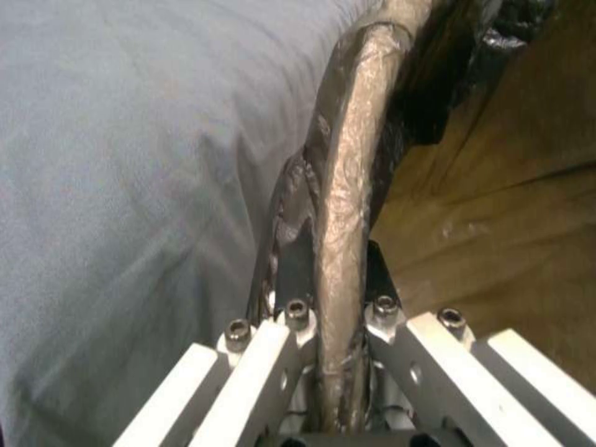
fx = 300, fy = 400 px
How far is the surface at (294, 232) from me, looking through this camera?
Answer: 132mm
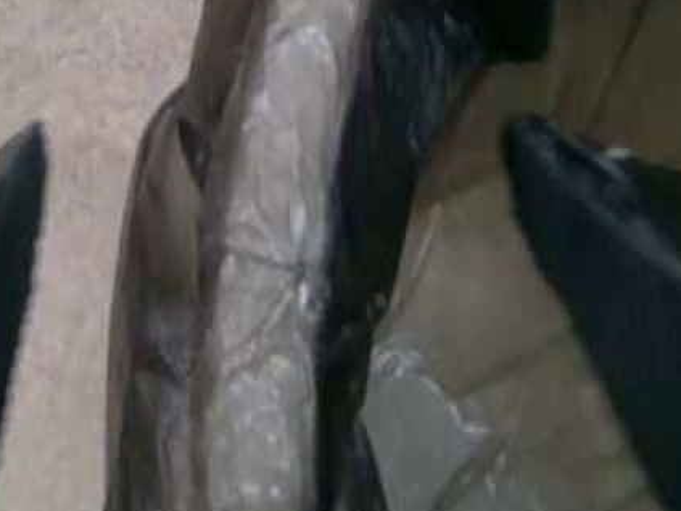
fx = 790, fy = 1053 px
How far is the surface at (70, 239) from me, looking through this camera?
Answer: 325mm
